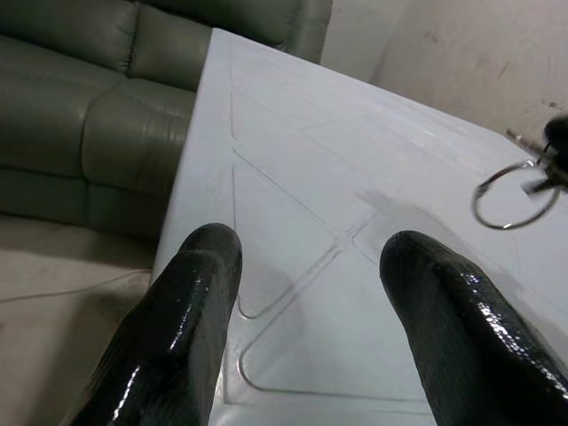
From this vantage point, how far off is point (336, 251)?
19.9 cm
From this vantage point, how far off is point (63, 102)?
83.8 cm
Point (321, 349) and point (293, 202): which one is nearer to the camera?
Point (321, 349)
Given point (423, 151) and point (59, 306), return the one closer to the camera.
Point (423, 151)
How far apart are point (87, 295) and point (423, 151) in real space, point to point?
86.9 cm
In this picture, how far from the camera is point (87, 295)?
91.2 cm
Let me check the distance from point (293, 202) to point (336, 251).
4.8 cm
